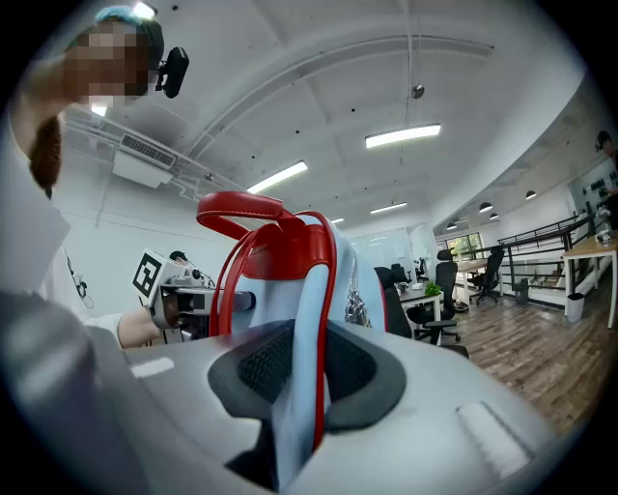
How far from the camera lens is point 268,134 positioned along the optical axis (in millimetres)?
2251

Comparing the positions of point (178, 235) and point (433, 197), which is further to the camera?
point (433, 197)

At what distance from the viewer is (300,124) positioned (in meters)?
2.133

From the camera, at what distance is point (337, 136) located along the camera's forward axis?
2.499 meters

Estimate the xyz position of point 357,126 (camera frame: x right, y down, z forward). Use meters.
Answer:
(0.939, -2.332, 2.241)

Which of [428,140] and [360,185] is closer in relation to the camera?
[428,140]

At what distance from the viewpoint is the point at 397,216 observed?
17.027 ft

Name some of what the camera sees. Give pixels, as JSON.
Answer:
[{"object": "bag", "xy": [291, 291]}]

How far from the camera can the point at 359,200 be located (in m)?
5.253

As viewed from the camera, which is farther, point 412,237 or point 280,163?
point 412,237

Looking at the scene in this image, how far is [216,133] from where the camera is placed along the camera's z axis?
68.93 inches

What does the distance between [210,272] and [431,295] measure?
13.001 feet

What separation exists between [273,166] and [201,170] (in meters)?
1.604

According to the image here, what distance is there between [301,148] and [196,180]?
2195 millimetres

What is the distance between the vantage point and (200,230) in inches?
115.15

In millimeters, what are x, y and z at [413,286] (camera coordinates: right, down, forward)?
(1372, 504, 1636)

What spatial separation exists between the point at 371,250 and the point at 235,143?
17.699ft

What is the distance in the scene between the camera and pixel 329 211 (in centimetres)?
579.6
